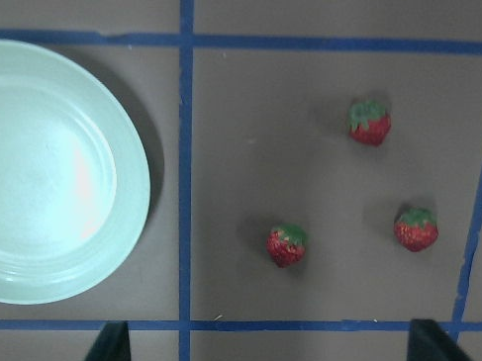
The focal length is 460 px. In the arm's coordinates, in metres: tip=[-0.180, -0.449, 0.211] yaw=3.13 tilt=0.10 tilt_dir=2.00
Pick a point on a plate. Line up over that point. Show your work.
Plate: pixel (30, 174)
Spot straight below the gripper: (243, 189)
Gap right in the picture ≈ -0.162 m
Gap up in the picture ≈ 0.017 m
Picture right, in the arm's axes = (cos(yaw), sin(yaw)) = (cos(3.13), sin(3.13)) = (-1.000, 0.012)
Picture up, in the arm's axes = (-sin(yaw), cos(yaw)) = (-0.012, -1.000)
Move = gap right * picture right + gap up * picture up = -0.162 * (-1.000, 0.012) + 0.017 * (-0.012, -1.000) = (0.162, -0.019) m
Target = tip + move = (-0.180, -0.449) + (0.162, -0.019) = (-0.018, -0.468) m
Distance to move = sqrt(0.162^2 + (-0.019)^2) = 0.163 m
Lined up before moving (within 0.02 m)? 0.163 >= 0.02, so no
